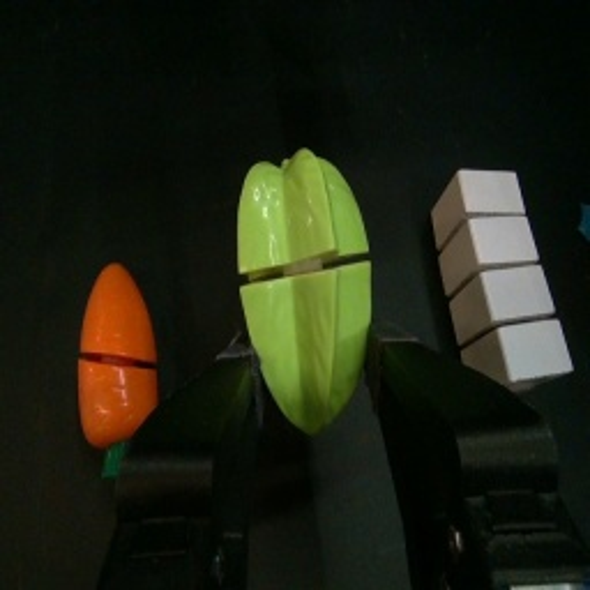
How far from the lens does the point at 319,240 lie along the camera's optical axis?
11.4 centimetres

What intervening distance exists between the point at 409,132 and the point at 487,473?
0.218 m

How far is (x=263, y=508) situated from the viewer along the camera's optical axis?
17.5 cm

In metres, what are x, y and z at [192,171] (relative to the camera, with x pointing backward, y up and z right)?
(-0.226, 0.057, -0.065)

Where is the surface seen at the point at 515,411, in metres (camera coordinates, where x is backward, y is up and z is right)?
(-0.077, -0.019, 0.047)

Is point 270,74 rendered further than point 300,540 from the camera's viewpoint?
Yes

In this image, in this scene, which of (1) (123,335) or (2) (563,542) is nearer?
(2) (563,542)

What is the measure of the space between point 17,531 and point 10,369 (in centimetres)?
5.8

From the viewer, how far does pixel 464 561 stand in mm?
73

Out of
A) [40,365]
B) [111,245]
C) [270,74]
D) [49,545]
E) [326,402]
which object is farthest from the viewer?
[270,74]

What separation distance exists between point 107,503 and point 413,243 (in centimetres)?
19.9

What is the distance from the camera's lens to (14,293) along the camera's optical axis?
0.193 meters

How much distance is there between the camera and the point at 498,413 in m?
0.077

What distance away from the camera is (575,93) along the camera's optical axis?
0.925ft

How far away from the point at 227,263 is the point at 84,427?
94 millimetres

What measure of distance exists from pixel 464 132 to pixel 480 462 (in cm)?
23.4

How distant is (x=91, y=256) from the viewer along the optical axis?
203mm

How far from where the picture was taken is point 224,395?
0.091 metres

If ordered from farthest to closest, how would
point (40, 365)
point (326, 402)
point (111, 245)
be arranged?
point (111, 245) → point (40, 365) → point (326, 402)

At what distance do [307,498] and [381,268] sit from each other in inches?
4.21

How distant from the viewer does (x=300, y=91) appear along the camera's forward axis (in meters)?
0.255

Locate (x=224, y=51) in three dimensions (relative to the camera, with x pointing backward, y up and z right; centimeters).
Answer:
(-25.9, 13.0, -5.2)
